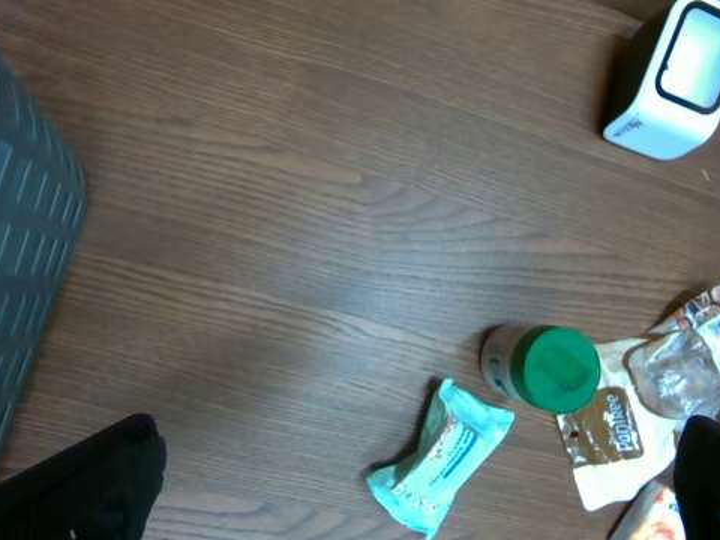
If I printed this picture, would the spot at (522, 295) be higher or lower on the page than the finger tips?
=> higher
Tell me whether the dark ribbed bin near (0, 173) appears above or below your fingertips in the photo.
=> above
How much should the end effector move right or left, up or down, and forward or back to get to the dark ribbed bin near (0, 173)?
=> left: 19.8 centimetres, up: 1.1 centimetres and forward: 16.4 centimetres
